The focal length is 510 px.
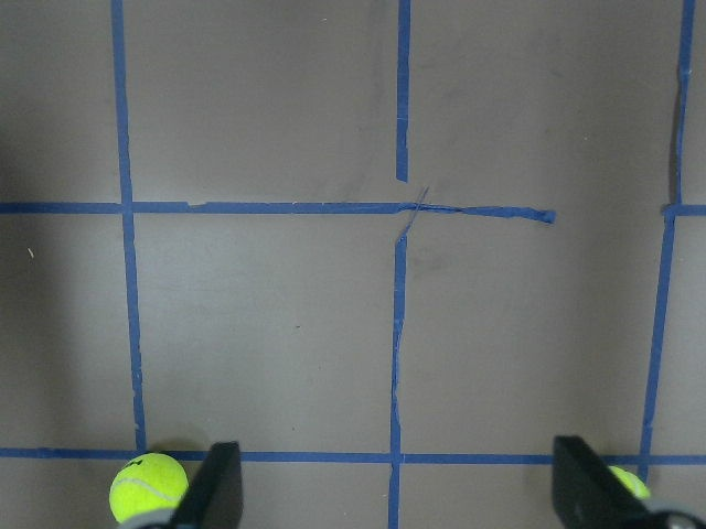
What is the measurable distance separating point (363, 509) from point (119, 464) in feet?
0.786

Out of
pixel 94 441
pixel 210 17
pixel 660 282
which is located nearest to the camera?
pixel 210 17

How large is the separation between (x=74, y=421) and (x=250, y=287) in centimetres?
21.7

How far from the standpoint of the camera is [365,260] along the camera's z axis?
1.505 ft

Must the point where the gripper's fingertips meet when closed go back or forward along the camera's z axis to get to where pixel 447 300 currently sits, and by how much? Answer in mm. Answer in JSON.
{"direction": "forward", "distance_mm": 304}

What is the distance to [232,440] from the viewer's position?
19.21 inches

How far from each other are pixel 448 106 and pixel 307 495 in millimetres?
385

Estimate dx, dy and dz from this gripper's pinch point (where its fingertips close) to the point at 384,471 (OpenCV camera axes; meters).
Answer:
(0.017, 0.139, 0.332)

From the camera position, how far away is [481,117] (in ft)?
1.436

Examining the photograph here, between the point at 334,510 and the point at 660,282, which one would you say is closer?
the point at 660,282

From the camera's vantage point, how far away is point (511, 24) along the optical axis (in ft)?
1.396

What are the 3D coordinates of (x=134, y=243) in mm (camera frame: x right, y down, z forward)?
(-197, -21, 458)

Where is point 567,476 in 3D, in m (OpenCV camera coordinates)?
(0.056, 0.056, 0.135)

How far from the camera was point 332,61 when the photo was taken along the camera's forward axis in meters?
0.431

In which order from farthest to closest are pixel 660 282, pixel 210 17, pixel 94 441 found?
pixel 94 441
pixel 660 282
pixel 210 17

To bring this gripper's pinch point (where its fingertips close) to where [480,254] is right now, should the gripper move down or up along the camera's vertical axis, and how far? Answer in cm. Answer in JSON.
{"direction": "up", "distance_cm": 6.9}

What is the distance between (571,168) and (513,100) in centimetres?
7.8

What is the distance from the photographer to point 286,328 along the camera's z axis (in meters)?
0.470

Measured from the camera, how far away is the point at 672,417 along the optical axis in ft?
1.577

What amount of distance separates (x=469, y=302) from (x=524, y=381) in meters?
0.093

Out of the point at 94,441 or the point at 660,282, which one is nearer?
the point at 660,282

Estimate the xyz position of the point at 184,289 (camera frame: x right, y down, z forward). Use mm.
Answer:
(-154, 21, 464)

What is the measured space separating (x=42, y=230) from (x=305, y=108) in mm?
259

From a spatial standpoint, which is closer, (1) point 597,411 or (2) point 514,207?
(2) point 514,207

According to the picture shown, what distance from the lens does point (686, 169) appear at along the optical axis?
1.454 feet

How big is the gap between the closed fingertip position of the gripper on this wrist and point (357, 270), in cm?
30.5

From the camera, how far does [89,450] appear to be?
0.491 meters
